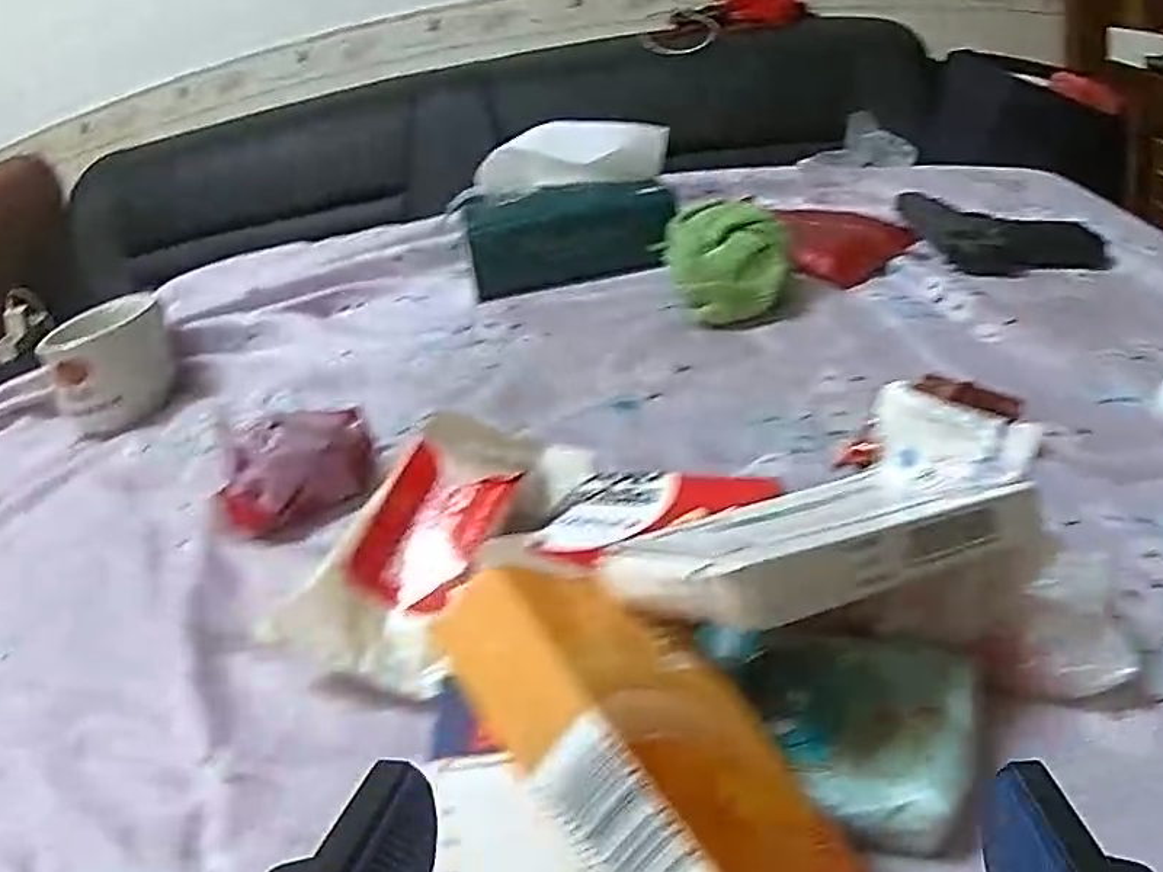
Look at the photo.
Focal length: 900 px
**Question:** Which side is the teal tissue box @ x=558, y=236 on compared to the white mug in the image, right or left?
**Answer:** Right

**Question:** Toward which side of the frame must the white mug be moved to get to the green cloth @ x=729, y=255? Say left or right.
**Answer:** Right

**Question:** The green cloth @ x=729, y=255 narrower than 20 centimeters?
**Answer:** Yes

